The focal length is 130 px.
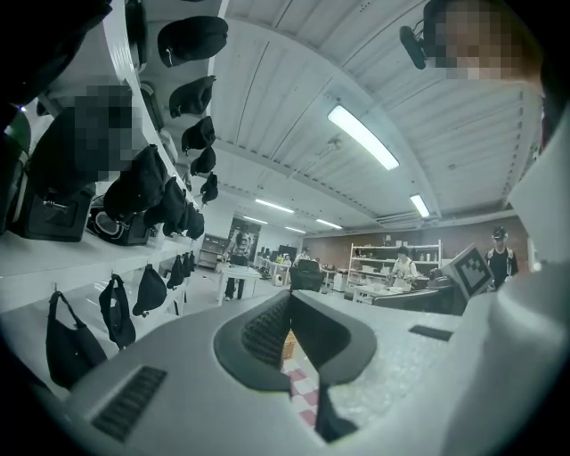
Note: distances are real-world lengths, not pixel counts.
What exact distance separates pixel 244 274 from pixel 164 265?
3.789ft

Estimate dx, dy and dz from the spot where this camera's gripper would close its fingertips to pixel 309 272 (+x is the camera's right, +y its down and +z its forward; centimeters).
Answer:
(32.1, 61.8, 172.0)

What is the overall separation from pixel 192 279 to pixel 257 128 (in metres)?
3.598

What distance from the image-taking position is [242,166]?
2866 millimetres

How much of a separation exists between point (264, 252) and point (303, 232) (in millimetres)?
1629

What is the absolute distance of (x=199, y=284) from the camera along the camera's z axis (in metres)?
2.667

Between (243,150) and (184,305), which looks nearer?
(184,305)

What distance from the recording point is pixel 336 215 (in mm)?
4691

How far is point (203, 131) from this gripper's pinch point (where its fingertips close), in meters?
0.808

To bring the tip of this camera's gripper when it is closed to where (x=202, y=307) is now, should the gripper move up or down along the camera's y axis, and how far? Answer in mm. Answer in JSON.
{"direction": "down", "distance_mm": 1305}

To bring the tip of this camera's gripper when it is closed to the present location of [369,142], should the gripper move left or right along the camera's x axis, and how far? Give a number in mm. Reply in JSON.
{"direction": "right", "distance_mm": 933}

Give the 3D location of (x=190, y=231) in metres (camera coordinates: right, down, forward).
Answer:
(-0.873, 0.057, 1.068)

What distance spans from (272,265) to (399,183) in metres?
4.555

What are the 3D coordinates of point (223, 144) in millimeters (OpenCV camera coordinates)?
(-1131, -1461, 2102)

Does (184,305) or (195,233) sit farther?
(184,305)

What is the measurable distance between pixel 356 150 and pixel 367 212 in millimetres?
2486

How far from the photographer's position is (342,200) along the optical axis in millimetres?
3276

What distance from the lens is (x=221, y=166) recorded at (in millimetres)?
2965

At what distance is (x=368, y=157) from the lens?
186.9 centimetres

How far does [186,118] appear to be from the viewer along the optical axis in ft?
1.952

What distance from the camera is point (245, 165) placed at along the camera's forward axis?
2784 millimetres

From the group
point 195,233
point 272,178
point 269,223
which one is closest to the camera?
point 195,233

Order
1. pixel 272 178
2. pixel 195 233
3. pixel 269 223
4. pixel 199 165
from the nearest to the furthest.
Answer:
pixel 199 165 < pixel 195 233 < pixel 272 178 < pixel 269 223

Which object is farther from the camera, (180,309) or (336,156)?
(336,156)

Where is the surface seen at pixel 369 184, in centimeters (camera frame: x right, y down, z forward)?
(180.1, -87.4, 258.9)

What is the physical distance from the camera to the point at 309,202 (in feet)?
13.469

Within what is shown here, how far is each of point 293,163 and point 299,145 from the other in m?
0.507
